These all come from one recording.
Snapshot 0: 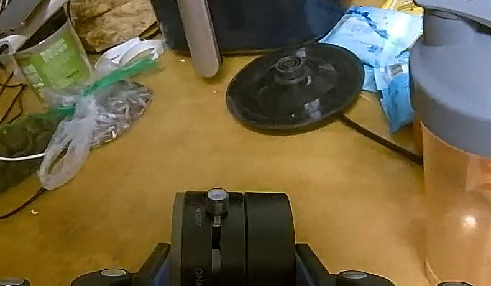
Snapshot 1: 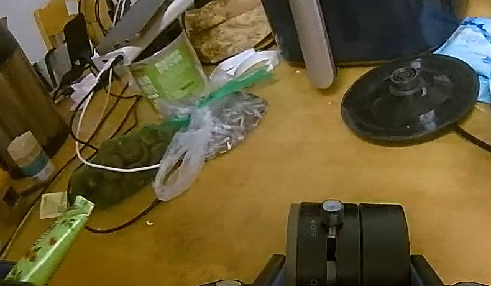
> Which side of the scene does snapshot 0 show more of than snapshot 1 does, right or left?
right
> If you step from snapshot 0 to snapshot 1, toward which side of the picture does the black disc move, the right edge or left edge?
right edge
